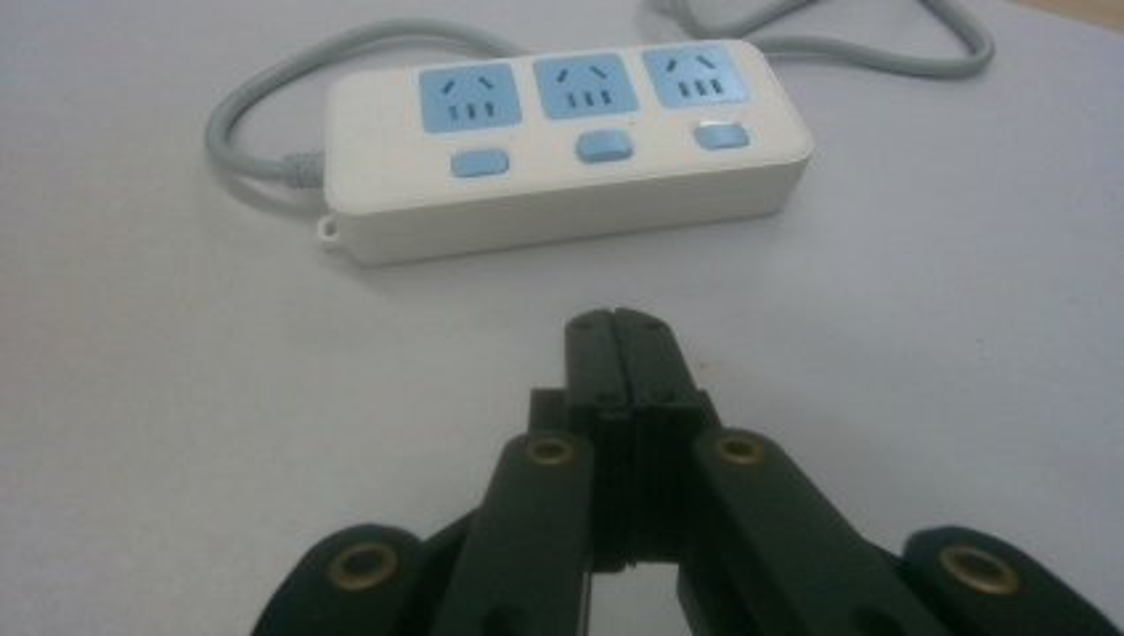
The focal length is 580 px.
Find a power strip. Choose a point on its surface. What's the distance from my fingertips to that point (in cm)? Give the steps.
Where the fingertips would meet: at (606, 351), depth ≈ 11.2 cm
Power strip: at (563, 141), depth ≈ 19.6 cm
Ahead = object depth - fingertip depth = 19.6 - 11.2 = 8.4 cm
Right of the fingertips ≈ -0.8 cm
Down from the fingertips ≈ -6.6 cm
Distance = √(ahead² + right² + down²) = √(8.4² + (-0.8)² + (-6.6)²) = 10.7 cm
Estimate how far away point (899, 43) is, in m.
0.281
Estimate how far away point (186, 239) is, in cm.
20.7
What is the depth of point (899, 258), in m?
0.212
